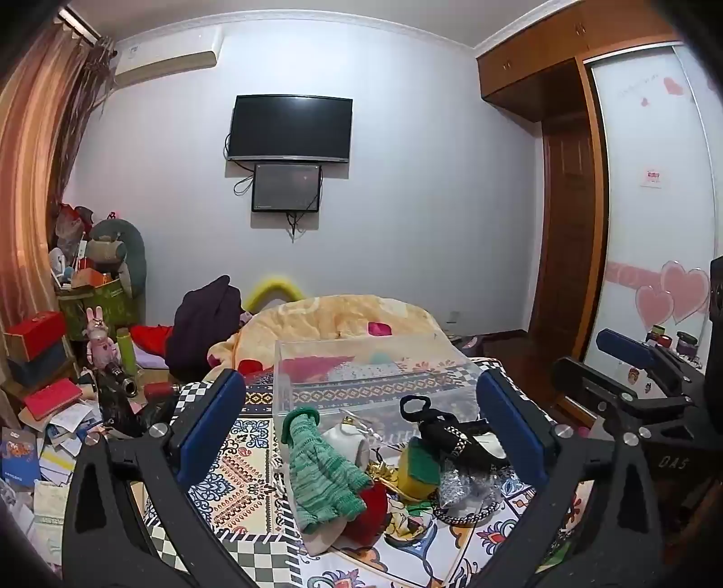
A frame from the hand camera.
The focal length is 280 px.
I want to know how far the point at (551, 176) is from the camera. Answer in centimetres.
Roughly 184.1 centimetres.

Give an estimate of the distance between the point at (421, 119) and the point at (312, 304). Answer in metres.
Roughly 1.527 metres.

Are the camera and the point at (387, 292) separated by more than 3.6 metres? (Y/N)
N.

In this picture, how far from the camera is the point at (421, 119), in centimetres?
Roughly 163.5 centimetres.

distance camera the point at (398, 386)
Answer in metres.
Roughly 0.416 metres.

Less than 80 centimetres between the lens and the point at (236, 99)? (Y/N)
N.

